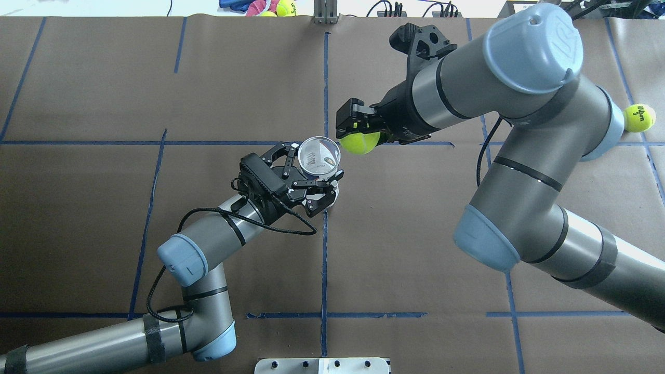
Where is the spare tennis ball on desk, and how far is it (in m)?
(284, 8), 1.114 m
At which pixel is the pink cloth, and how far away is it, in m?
(256, 8), 1.163 m
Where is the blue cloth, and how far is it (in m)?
(243, 5), 1.171 m
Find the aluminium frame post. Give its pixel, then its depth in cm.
(325, 11), 99.2 cm
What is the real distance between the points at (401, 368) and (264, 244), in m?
0.38
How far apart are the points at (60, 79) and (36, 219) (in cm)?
38.1
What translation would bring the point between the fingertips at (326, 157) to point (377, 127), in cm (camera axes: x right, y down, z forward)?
7.6, -2.7, -18.1
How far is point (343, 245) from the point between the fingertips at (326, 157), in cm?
22.6
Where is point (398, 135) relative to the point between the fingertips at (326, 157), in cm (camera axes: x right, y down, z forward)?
9.9, -1.1, -21.2
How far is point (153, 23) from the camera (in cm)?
102.5
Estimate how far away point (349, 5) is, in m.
1.20
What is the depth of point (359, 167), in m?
0.88
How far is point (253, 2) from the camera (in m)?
1.16
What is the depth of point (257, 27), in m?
1.02
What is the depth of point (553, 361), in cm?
73.2
